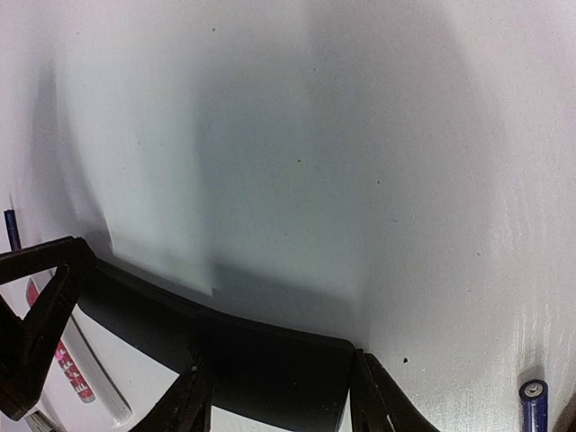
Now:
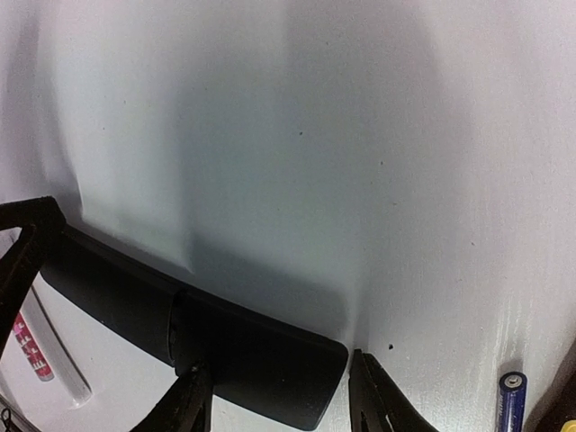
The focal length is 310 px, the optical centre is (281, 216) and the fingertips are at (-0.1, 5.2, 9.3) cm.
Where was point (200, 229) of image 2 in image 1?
[219, 255]
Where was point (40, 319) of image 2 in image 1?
[80, 345]
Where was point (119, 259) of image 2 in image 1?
[148, 288]
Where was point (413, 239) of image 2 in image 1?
[417, 253]
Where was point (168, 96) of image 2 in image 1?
[180, 134]
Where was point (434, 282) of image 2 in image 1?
[442, 294]
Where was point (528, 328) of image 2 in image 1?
[547, 335]
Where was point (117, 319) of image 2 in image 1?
[148, 344]
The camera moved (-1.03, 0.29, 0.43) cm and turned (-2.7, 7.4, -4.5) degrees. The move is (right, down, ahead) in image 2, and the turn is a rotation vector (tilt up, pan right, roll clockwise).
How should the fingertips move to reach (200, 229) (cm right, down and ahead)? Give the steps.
Match in image 1: (219, 255)
Lens distortion: small
With the camera's turn undone = (219, 255) rotated by (2.7, -7.4, 4.5) degrees = (174, 235)
Shift in x = 174 - 200 = -26 px
Pixels from centre = 174 - 281 = -107 px
Depth = (focal length × move right - pixels from centre × move ahead) / shift = (310 × (-1.03) - (-107) × 0.43) / (-26) = (-319.3 - (-46.01)) / (-26) = -273.29 / (-26) = 10.5 cm
Right of the camera = (x - centre x) × depth / focal length = (200 - 281) × 10.5 / 310 = -2.7 cm
Down from the camera = (y - centre y) × depth / focal length = (229 - 216) × 10.5 / 310 = 0.4 cm
From the fingertips = (right, down, depth) - fingertips = (-2.7, 0.4, 10.5) - (-0.1, 5.2, 9.3) = (-2.6, -4.8, 1.2) cm
Would the fingertips close on that exact spot? no
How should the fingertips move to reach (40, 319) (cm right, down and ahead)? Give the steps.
Match in image 1: (80, 345)
Lens distortion: too large to triangulate
Estimated depth ≈ 15.3 cm
Right of the camera ≈ -15.9 cm
Down from the camera ≈ 6.7 cm
From the fingertips = (right, down, depth) - fingertips = (-15.9, 6.7, 15.3) - (-0.1, 5.2, 9.3) = (-15.8, 1.5, 6.0) cm
Would the fingertips close on that exact spot? no
